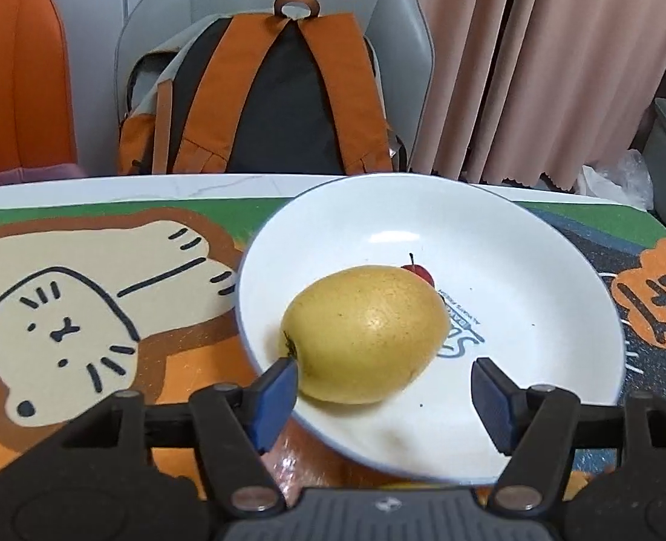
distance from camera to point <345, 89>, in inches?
Roughly 21.1 in.
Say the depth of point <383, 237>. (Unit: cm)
About 28.4 cm from the camera.
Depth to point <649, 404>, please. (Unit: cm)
7.8 cm, roughly.
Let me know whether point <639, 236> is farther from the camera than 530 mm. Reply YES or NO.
NO
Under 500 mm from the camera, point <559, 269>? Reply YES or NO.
YES
